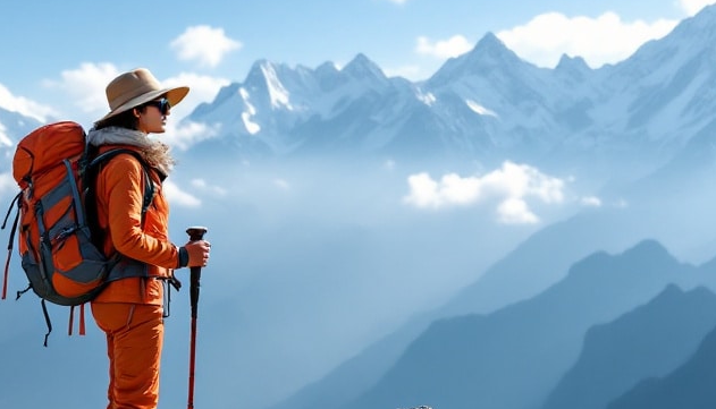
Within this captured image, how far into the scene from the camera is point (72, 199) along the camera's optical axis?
32.3ft

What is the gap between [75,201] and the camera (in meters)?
9.82

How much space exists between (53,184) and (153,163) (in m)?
1.05

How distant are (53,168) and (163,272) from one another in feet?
5.16

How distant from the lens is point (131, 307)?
1019 cm

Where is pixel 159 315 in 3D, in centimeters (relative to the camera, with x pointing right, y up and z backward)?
(-219, -124, -1035)

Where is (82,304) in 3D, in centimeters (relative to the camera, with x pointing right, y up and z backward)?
(-296, -108, -1012)

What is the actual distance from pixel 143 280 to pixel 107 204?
2.91ft

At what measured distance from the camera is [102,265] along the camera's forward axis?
9.82m

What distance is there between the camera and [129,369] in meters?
10.2

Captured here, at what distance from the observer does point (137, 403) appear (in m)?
10.4

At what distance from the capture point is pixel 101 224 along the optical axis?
10.0 metres

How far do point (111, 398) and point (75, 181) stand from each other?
242cm

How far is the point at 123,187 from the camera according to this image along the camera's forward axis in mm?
9717

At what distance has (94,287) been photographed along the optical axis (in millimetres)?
9945

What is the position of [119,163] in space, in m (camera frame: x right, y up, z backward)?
(-2.45, 0.41, -9.81)
